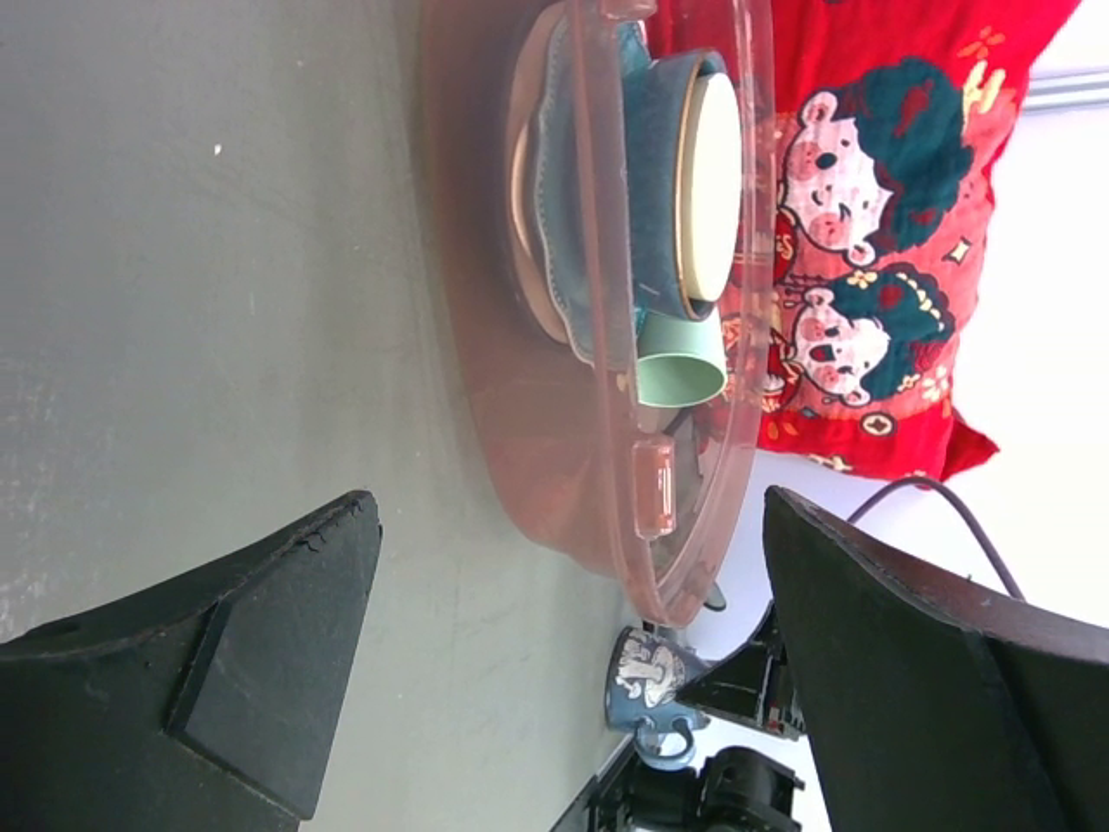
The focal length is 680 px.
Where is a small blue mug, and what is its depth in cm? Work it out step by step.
Position in the image: (648, 668)
Endpoints: (607, 682), (707, 722)
Apparent size = √((707 - 607)² + (722 - 682)²) = 108 px
True size ≈ 9.3 cm
Distance = focal length × true size / apparent size = 680 × 9.3 / 108 = 58.6 cm
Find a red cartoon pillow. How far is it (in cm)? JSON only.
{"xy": [898, 96], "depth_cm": 52.5}
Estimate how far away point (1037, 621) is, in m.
0.076
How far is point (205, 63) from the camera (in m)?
0.200
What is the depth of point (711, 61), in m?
0.338
